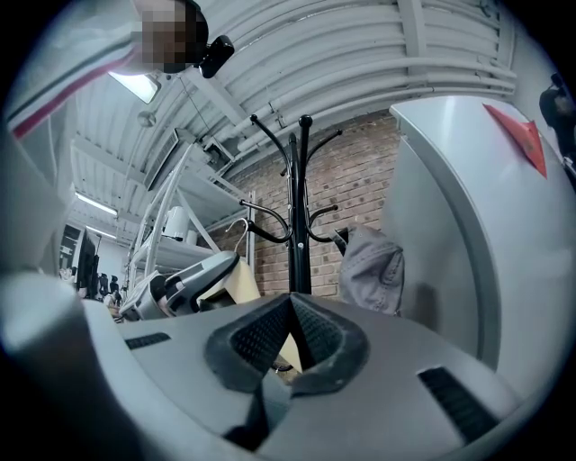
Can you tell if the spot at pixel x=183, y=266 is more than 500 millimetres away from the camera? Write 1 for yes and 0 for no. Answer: 1
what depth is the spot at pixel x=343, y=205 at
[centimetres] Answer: 82.2 centimetres.
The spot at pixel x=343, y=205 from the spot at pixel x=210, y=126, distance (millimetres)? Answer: It comes to 1712 millimetres.
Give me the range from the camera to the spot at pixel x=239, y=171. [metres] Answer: Looks like 1.552 metres.
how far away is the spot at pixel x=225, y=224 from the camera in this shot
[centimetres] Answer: 129.9 centimetres from the camera.
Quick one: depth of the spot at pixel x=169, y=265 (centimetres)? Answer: Depth: 104.5 centimetres.
